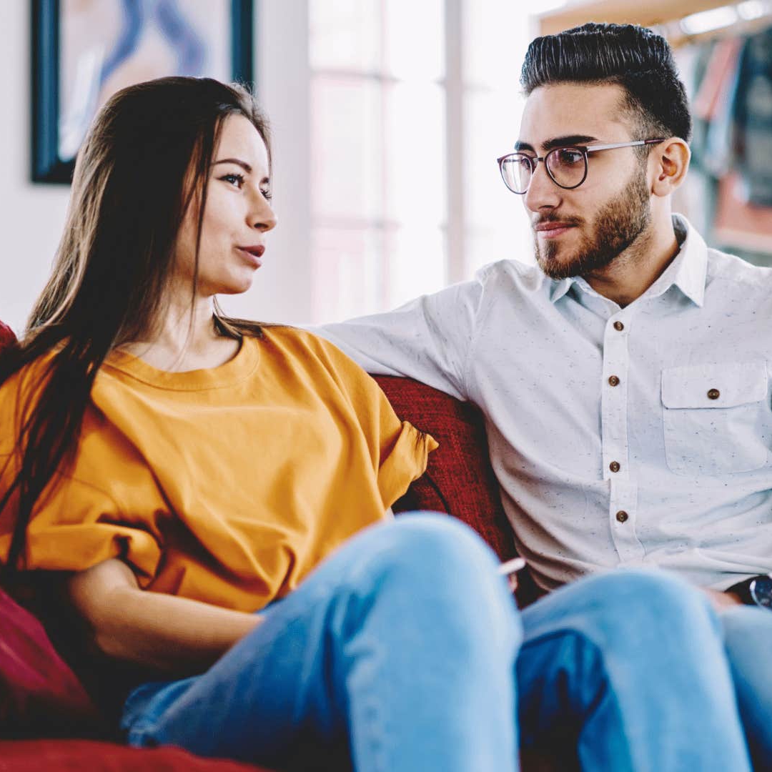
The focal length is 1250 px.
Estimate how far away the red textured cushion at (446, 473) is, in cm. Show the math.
Edges: (372, 375), (514, 556)
Actual size ≈ 33.0 cm
Size in the image = √((514 − 372)² + (556 − 375)²) = 230 px
Depth = focal length × actual size / size in the image = 1250 × 33.0 / 230 = 179.3 cm
